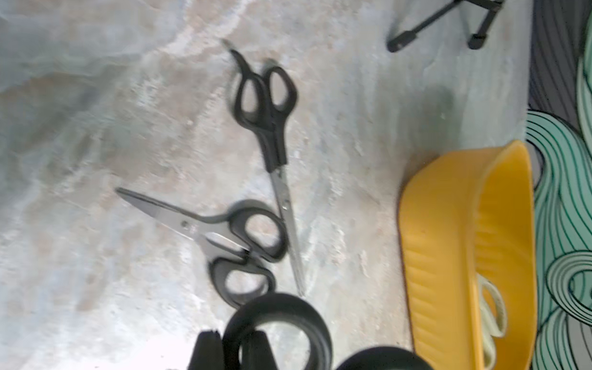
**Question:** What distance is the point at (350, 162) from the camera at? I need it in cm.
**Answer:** Approximately 27.8 cm.

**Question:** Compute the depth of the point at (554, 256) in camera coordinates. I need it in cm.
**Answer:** Approximately 67.9 cm.

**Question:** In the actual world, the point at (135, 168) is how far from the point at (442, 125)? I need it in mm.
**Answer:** Approximately 351 mm.

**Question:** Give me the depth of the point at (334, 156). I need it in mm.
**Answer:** Approximately 264 mm.

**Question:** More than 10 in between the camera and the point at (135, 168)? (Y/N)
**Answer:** N.

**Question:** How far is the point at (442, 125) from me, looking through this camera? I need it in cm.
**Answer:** Approximately 39.9 cm.

